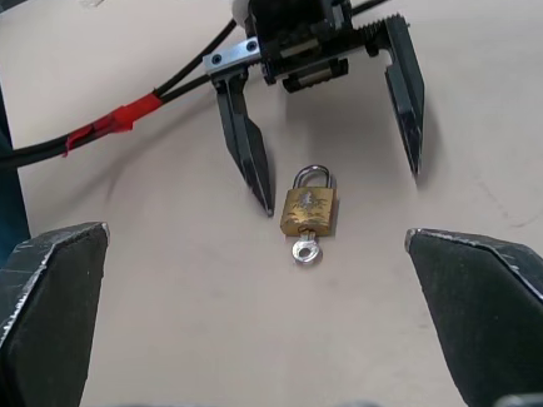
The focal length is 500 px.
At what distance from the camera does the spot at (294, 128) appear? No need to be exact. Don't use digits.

Twenty-nine centimetres.

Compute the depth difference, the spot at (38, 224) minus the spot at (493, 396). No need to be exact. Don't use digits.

Twenty-two centimetres.

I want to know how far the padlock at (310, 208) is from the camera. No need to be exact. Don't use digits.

Twenty-four centimetres.

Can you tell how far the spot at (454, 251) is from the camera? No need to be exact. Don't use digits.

Nine centimetres.

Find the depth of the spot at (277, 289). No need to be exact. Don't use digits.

Twenty-two centimetres.

